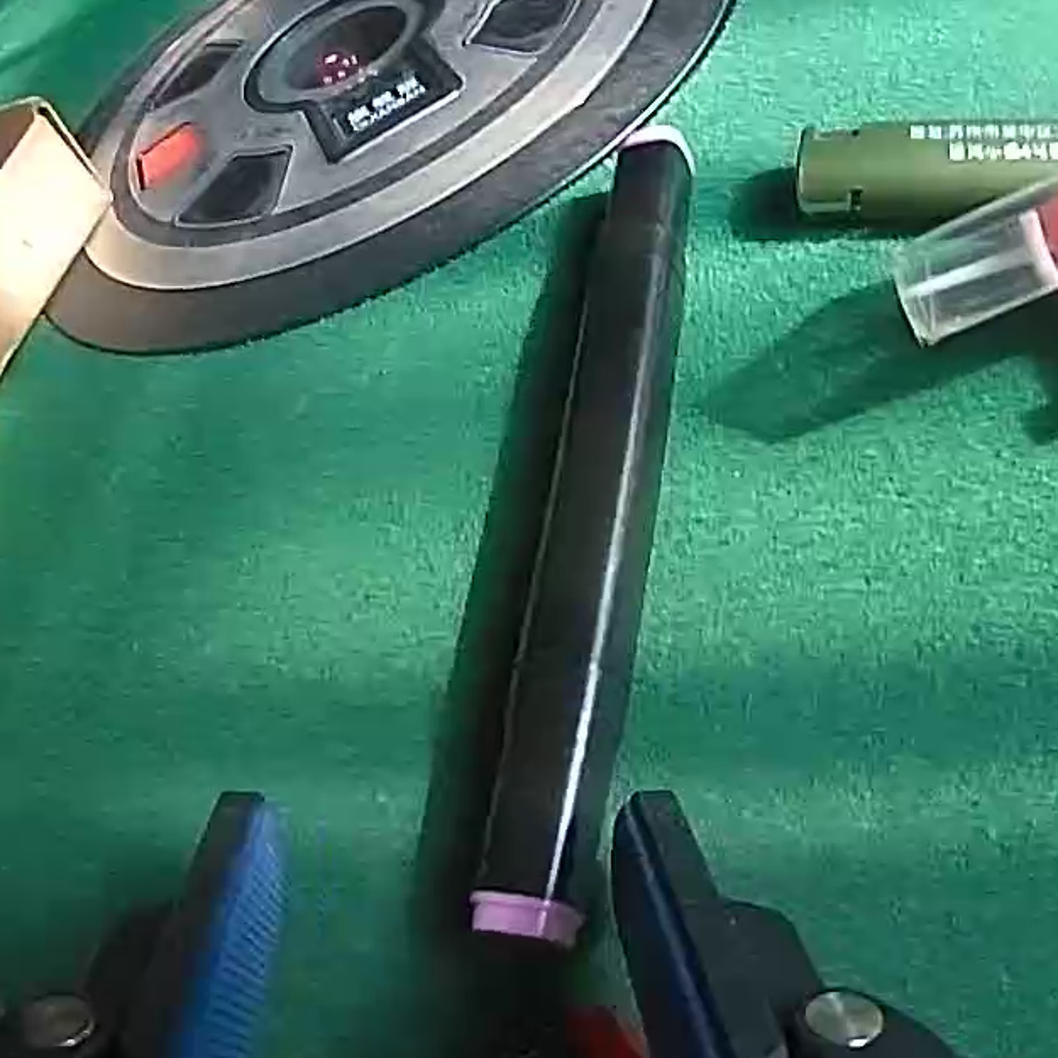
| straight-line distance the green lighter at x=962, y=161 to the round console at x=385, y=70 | 167 millimetres |
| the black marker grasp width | 16 millimetres |
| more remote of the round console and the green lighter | the round console |
